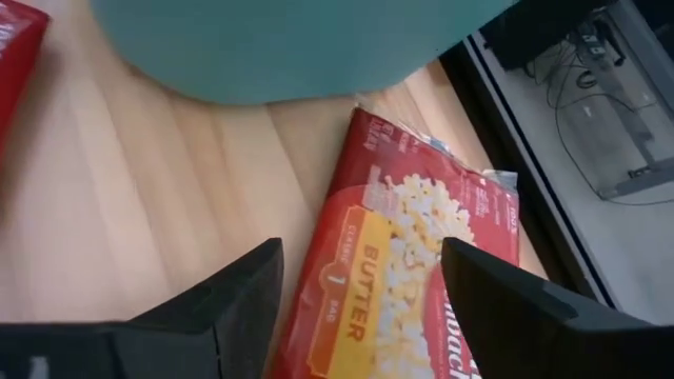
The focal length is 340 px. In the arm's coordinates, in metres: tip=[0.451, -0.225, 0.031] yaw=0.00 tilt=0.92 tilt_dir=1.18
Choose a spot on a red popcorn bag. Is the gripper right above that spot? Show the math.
Red popcorn bag: at (373, 327)
Spot straight below the gripper: (337, 265)
Error right in the picture ≈ 0.015 m
Error up in the picture ≈ -0.021 m
Picture right, in the arm's axes = (cos(yaw), sin(yaw)) = (cos(0.00), sin(0.00)) = (1.000, 0.000)
Picture up, in the arm's axes = (-sin(yaw), cos(yaw)) = (0.000, 1.000)
Move = error right × picture right + error up × picture up = 0.015 × (1.000, 0.000) + (-0.021) × (0.000, 1.000) = (0.015, -0.021) m
Target = tip + move = (0.451, -0.225) + (0.015, -0.021) = (0.466, -0.246) m
Distance to move = √(0.015² + (-0.021)²) = 0.026 m
Lined up (within 0.02 m)? 0.026 ≥ 0.02, so no
